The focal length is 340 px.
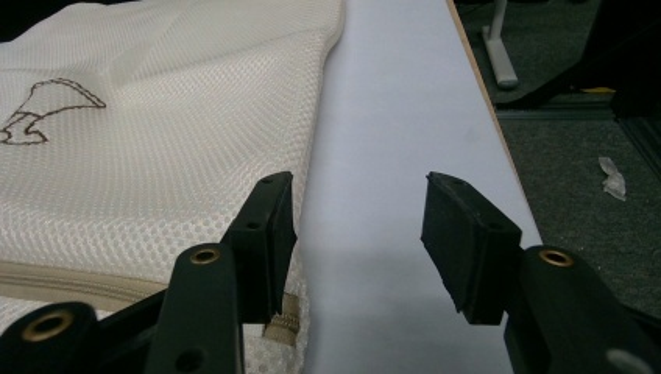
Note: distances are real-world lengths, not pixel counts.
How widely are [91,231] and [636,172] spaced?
1243 millimetres

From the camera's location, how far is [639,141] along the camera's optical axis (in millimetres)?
994

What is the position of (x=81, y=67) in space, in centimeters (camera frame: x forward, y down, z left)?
(30.4, -10.9, 22.4)

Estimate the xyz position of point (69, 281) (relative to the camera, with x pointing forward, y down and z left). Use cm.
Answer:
(14.6, 4.1, 11.3)

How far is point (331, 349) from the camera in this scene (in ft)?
0.391

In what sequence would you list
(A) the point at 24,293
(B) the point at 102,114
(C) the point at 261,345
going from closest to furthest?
(C) the point at 261,345
(A) the point at 24,293
(B) the point at 102,114

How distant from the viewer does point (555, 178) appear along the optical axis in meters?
0.961

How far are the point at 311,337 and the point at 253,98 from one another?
159mm

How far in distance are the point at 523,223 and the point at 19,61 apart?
45.9cm

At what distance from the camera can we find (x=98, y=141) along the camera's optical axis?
22.2 centimetres

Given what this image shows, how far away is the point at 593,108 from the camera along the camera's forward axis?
1115mm

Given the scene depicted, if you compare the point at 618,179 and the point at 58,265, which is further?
the point at 618,179

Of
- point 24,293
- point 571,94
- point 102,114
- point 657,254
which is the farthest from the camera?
point 571,94

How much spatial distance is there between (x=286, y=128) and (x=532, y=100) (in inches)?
47.50

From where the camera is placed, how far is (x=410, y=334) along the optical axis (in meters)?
0.119

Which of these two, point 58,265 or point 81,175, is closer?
point 58,265

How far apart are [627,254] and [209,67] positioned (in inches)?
38.85

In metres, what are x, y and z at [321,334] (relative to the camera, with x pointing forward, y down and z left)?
(0.123, 0.053, 0.003)

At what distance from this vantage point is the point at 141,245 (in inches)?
5.66

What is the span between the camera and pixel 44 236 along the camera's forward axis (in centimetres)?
15.7

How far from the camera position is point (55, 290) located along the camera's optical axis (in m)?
0.145

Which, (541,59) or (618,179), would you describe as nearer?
(618,179)

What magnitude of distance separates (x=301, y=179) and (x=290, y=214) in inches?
2.65
